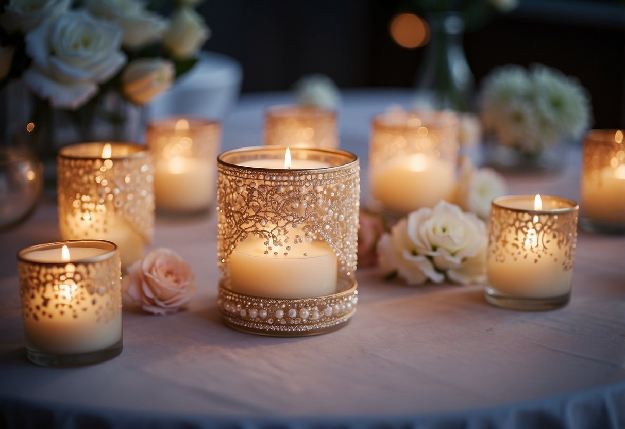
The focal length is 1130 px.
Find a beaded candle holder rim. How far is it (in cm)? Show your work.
Location: (281, 155)
Edges: (217, 158), (358, 160)
Apparent span = √((358 − 217)² + (160 − 158)²) = 141 px
Actual span ≈ 9.9 cm
Depth = focal length × actual span ÷ apparent span = 1130 × 9.9 ÷ 141 = 79.3 cm
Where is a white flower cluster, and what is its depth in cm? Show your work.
Location: (534, 107)
Edges: (480, 102), (590, 113)
Apparent span = √((590 − 480)² + (113 − 102)²) = 111 px
Actual span ≈ 11.4 cm
Depth = focal length × actual span ÷ apparent span = 1130 × 11.4 ÷ 111 = 116.1 cm
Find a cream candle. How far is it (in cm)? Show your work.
Location: (70, 301)
Edges: (69, 241), (73, 363)
Apparent span = √((73 − 69)² + (363 − 241)²) = 122 px
Actual span ≈ 7.5 cm
Depth = focal length × actual span ÷ apparent span = 1130 × 7.5 ÷ 122 = 69.5 cm
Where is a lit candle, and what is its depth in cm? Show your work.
Location: (107, 196)
Edges: (82, 143), (137, 258)
Apparent span = √((137 − 82)² + (258 − 143)²) = 127 px
Actual span ≈ 9.7 cm
Depth = focal length × actual span ÷ apparent span = 1130 × 9.7 ÷ 127 = 86.3 cm
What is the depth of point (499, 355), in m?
0.722
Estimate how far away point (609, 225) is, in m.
0.975
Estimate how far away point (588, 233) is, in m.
0.983
